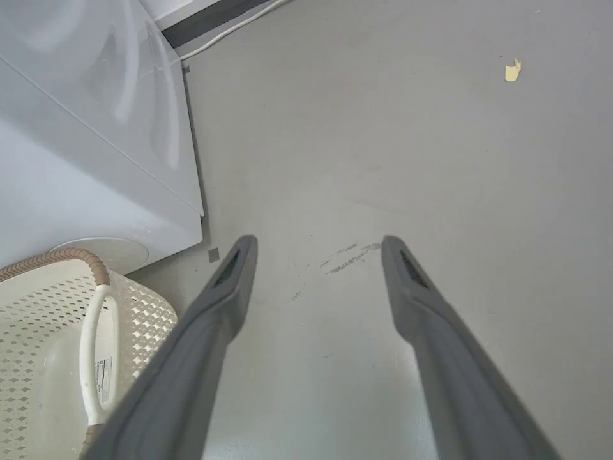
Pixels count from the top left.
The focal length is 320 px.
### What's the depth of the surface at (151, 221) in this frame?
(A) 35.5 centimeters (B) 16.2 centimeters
A

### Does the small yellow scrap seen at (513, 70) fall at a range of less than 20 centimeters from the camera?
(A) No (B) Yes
A

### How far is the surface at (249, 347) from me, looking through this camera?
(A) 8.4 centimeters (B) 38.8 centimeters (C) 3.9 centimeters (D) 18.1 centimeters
B

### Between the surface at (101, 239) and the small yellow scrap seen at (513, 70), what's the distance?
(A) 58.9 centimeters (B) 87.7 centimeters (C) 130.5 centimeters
A

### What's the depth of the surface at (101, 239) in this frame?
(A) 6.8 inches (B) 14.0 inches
B

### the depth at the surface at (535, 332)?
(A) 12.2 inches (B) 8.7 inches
A

